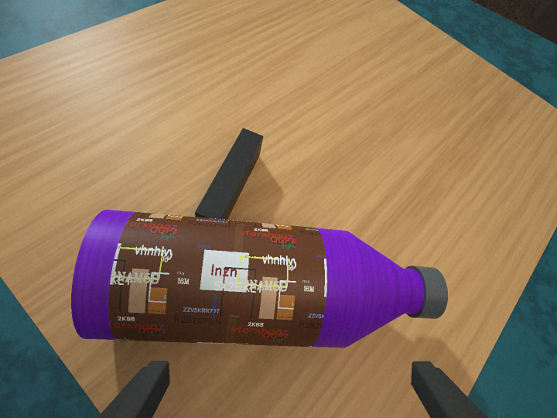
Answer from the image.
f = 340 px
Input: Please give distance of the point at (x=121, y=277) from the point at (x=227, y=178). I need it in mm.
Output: 99 mm
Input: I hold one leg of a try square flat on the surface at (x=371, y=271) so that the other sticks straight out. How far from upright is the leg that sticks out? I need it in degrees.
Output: 28°
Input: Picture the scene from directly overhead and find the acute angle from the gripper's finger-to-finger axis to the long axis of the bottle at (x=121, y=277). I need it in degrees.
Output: 1°
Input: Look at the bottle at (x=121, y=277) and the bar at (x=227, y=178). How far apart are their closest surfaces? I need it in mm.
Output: 7 mm
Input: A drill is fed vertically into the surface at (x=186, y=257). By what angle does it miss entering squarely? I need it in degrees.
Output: 1°
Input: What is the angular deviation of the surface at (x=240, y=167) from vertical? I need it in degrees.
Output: 90°
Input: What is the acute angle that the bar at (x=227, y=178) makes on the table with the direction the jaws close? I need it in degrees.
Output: 70°
